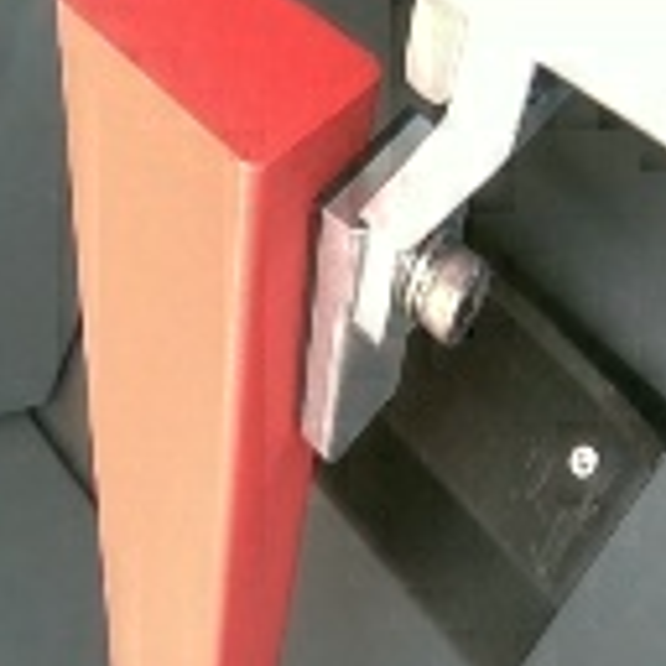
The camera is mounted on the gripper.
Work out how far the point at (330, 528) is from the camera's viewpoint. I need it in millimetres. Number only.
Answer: 410
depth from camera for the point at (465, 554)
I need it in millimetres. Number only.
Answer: 362
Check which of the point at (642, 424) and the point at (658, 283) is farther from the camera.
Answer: point at (658, 283)
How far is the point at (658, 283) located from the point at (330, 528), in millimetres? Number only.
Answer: 168
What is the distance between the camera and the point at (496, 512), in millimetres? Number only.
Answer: 367
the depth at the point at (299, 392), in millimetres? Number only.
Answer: 137
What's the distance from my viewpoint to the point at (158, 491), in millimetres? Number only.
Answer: 156
